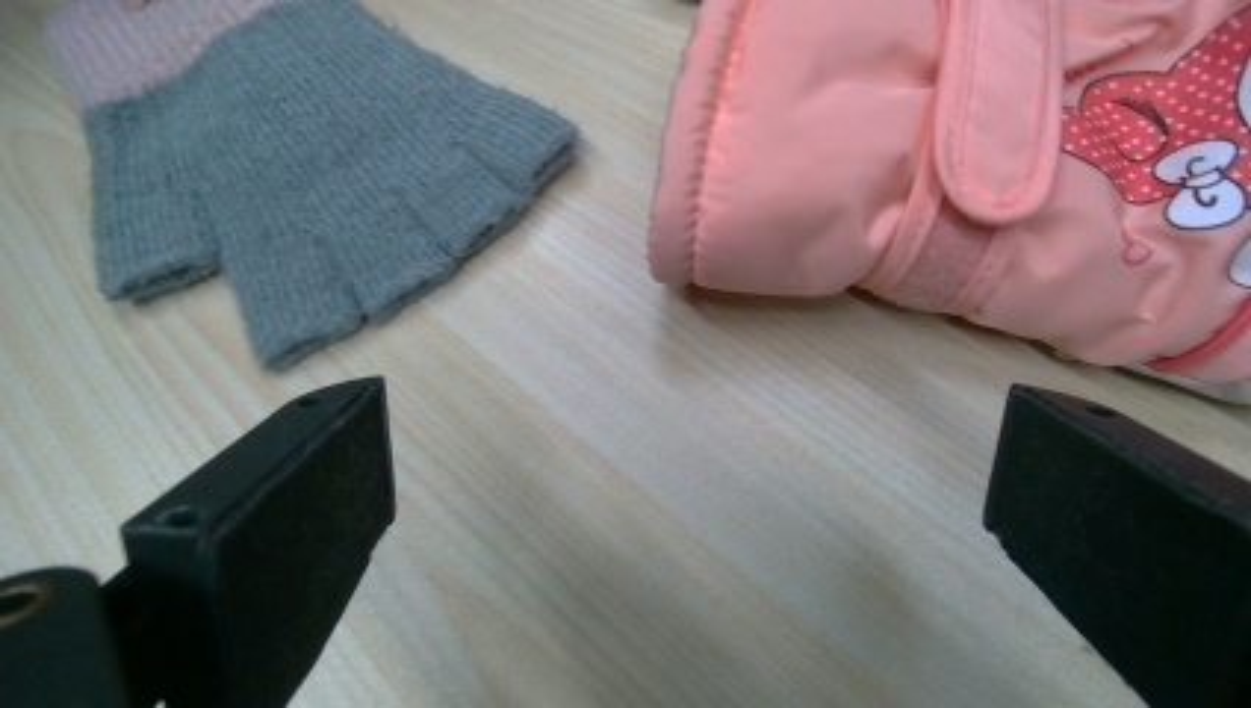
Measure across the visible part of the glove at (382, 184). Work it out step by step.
Real span ≈ 12.1 cm
Endpoints: (92, 184), (544, 184)
Span in pixels = 544 − 92 = 452 px
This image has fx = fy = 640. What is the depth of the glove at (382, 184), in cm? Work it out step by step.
Distance from the camera = focal length × real span ÷ span in pixels = 640 × 12.1 ÷ 452 = 17.1 cm
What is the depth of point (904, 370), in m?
0.135
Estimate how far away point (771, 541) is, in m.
0.122
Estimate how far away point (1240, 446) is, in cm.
12.2
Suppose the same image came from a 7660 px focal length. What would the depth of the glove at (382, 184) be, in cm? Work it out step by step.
Distance from the camera = focal length × real span ÷ span in pixels = 7660 × 12.1 ÷ 452 = 205.1 cm
